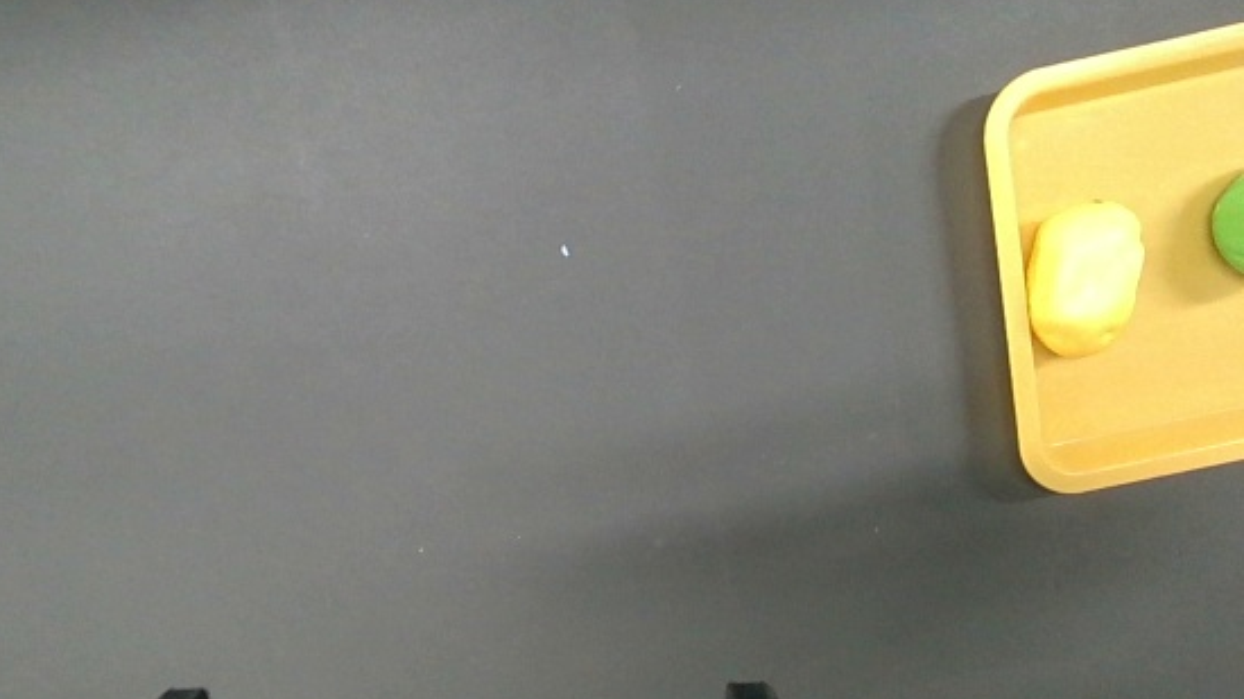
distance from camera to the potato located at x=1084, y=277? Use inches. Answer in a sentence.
Seen from the camera, the potato located at x=1084, y=277 lies at a depth of 19.7 in.

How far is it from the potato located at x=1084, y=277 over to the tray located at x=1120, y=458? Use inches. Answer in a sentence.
The straight-line distance between the potato located at x=1084, y=277 and the tray located at x=1120, y=458 is 5.0 in.

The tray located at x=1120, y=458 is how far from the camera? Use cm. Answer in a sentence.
The tray located at x=1120, y=458 lies at roughly 54.6 cm from the camera.

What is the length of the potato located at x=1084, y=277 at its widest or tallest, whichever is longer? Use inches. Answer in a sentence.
The object referred to as the potato located at x=1084, y=277 is roughly 3.5 in long.

